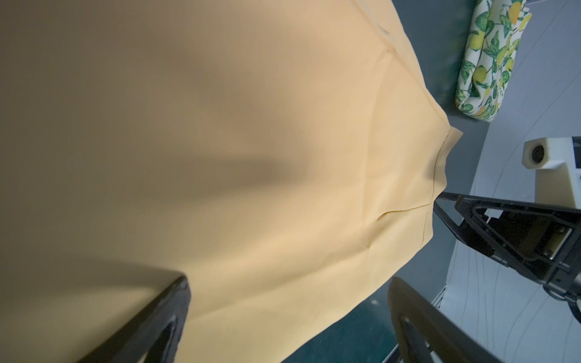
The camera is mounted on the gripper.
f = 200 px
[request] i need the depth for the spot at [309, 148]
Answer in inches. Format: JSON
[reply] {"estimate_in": 4.7}
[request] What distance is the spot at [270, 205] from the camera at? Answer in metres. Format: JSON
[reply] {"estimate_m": 0.116}
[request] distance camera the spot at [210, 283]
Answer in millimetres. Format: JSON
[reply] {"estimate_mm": 103}
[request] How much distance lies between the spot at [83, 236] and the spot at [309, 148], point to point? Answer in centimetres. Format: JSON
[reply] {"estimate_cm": 10.3}
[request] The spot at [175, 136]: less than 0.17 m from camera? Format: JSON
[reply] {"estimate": true}
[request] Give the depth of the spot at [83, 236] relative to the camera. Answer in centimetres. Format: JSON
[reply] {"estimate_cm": 7.0}
